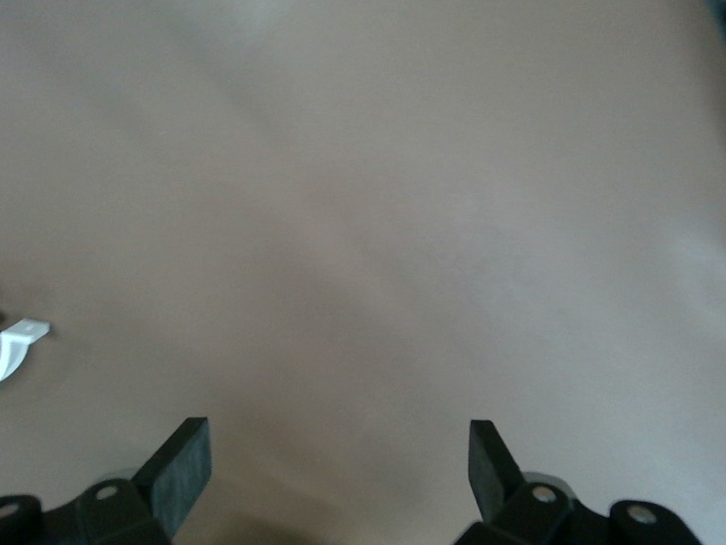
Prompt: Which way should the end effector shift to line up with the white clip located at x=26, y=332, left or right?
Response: Relative to the gripper, the white clip located at x=26, y=332 is on the left.

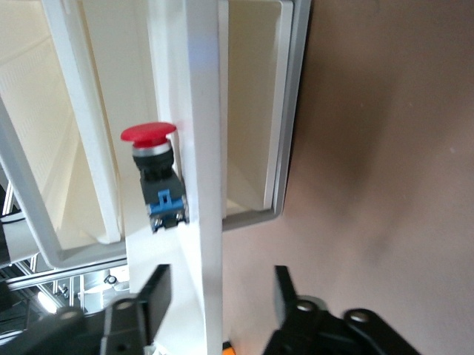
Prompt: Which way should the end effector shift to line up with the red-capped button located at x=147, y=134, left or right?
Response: Relative to the gripper, the red-capped button located at x=147, y=134 is on the left.

